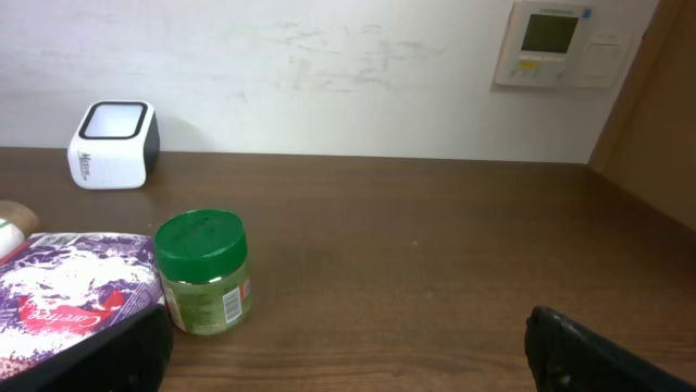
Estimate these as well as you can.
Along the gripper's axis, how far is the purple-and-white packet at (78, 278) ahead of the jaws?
About 5.1 in along the axis.
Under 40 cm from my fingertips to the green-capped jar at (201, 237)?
yes
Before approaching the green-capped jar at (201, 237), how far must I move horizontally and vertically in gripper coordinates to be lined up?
It's 4.3 in left and 2.7 in down in the gripper's frame.
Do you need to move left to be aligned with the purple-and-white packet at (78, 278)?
yes
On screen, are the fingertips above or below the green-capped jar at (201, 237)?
In the 2D image, the fingertips are below the green-capped jar at (201, 237).
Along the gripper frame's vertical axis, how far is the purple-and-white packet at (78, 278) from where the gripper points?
Shift 3.4 in down.
